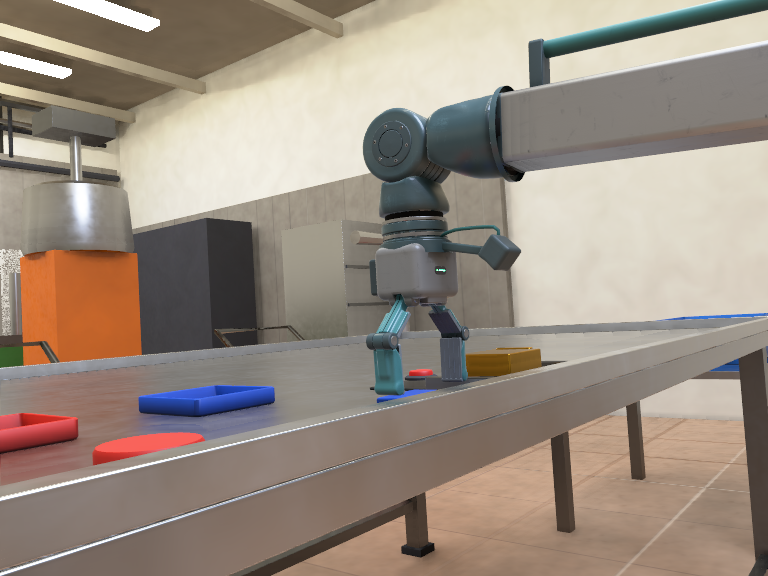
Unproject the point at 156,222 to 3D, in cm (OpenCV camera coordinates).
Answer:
(-347.5, -100.1, 1014.5)

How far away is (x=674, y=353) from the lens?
1056 millimetres

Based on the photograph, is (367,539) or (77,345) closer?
(367,539)

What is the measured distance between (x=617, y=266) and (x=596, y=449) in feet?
6.322

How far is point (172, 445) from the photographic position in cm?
41.7

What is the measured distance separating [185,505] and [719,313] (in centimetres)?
569.4

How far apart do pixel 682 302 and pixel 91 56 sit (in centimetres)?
717.6

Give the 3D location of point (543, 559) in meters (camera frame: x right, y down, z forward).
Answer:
(0.621, 1.057, 2.585)

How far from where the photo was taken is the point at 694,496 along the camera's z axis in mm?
3292

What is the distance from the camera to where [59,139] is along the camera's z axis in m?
4.790

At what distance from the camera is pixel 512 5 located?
253.16 inches

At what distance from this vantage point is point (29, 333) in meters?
4.557

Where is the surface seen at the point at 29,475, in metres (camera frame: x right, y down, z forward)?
(-0.245, 0.130, 0.459)

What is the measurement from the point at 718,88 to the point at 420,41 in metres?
7.082

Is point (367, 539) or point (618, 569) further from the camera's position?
point (367, 539)

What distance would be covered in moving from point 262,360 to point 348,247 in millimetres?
4363

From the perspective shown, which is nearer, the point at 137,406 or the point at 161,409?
the point at 161,409

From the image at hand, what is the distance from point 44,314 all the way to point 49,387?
139.41 inches

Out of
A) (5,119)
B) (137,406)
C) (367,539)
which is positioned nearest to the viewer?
(137,406)

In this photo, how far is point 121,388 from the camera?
1.147 metres

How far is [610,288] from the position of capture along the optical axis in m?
5.846

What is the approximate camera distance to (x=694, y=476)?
3.664m

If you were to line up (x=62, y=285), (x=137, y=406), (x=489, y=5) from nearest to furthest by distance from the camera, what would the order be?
(x=137, y=406) → (x=62, y=285) → (x=489, y=5)
